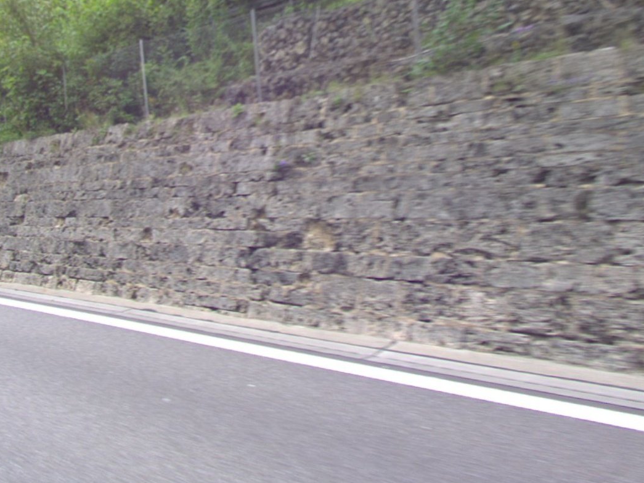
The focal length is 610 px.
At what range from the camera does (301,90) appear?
8791mm

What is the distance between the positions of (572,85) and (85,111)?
8.50 m

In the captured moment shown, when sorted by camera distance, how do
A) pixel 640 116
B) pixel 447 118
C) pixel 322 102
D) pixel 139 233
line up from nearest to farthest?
pixel 640 116
pixel 447 118
pixel 322 102
pixel 139 233

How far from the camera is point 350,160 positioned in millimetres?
7260

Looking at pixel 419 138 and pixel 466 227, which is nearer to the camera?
pixel 466 227

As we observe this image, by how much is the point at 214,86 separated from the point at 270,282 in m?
4.54

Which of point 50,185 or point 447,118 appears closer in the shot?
point 447,118

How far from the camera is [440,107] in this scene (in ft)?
22.1

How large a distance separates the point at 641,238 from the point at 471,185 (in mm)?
1545

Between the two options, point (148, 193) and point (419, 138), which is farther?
point (148, 193)

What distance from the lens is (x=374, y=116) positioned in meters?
7.12

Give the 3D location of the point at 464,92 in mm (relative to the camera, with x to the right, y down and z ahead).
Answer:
(1493, -1544, 6611)

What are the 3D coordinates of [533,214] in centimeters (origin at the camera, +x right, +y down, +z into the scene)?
(195, -26, 597)

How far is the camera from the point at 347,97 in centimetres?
748

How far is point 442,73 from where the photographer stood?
22.3 ft

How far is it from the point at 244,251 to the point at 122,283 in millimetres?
2425

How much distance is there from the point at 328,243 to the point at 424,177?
137 cm

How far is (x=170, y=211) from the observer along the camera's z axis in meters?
8.97

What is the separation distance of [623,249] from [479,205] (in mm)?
1314

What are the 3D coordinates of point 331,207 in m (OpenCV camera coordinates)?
(0.10, -0.39, 7.26)

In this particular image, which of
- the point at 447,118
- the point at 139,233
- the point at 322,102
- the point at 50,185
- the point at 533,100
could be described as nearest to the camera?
the point at 533,100

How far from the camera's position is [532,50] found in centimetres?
658

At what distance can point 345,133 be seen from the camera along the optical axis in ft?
24.2
